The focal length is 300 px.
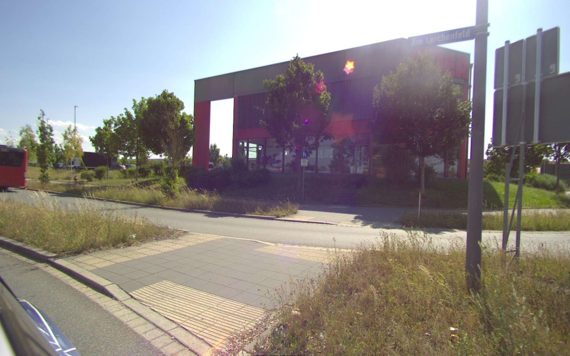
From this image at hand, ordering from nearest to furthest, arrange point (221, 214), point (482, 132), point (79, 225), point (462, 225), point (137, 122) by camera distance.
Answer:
1. point (482, 132)
2. point (79, 225)
3. point (462, 225)
4. point (221, 214)
5. point (137, 122)

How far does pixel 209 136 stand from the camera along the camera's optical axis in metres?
34.5

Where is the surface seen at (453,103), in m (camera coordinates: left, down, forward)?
(-8.81, -3.63, 15.08)

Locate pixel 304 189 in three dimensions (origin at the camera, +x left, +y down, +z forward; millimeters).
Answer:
(-1678, 840, 21117)

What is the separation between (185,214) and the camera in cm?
1274

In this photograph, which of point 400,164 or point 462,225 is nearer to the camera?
point 462,225

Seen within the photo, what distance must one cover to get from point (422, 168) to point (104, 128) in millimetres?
31046

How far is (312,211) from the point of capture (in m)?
13.9

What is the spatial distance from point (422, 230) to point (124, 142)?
28180 mm

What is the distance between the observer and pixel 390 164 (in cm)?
2063

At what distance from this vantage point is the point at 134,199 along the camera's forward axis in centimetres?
1627

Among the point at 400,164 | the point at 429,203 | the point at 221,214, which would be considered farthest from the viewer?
the point at 400,164

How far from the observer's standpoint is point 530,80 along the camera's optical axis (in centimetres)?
428

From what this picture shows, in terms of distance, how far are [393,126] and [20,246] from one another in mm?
16431

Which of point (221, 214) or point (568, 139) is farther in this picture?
point (221, 214)

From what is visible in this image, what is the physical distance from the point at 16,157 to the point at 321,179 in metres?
21.0

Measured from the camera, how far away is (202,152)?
34604 mm

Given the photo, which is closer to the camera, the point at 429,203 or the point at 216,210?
the point at 216,210

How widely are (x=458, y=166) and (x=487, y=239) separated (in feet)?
67.2

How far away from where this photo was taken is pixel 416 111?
1826 cm

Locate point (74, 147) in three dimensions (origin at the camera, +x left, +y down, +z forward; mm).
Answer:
(25689, -3615, 36981)

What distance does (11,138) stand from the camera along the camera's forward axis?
169 ft

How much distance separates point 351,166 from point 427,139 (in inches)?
446
